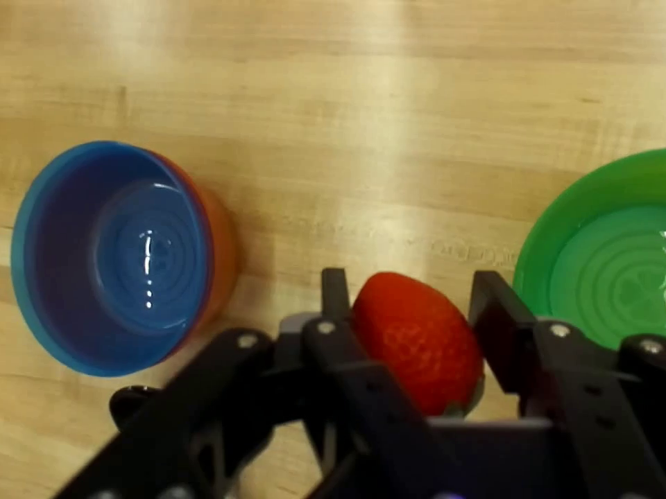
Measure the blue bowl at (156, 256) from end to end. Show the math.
Real size ≈ 11.9 cm
Edges: (113, 141), (113, 376)
Size in the image = 376 - 141 = 235 px
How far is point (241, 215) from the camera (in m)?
0.30
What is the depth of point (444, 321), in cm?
15.1
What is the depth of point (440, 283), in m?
0.27
